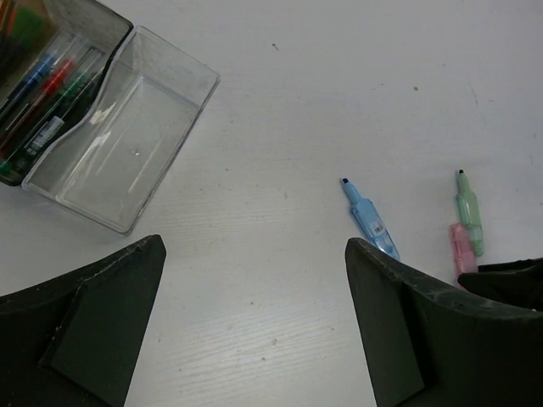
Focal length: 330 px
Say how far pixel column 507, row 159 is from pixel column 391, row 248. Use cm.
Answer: 26.6cm or so.
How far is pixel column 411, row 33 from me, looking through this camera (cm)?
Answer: Estimated at 46.8cm.
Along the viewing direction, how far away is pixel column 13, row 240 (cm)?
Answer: Estimated at 27.6cm.
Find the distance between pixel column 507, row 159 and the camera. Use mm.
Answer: 489mm from the camera.
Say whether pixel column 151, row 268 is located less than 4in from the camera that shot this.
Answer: Nope
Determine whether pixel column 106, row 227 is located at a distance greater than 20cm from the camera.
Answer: Yep
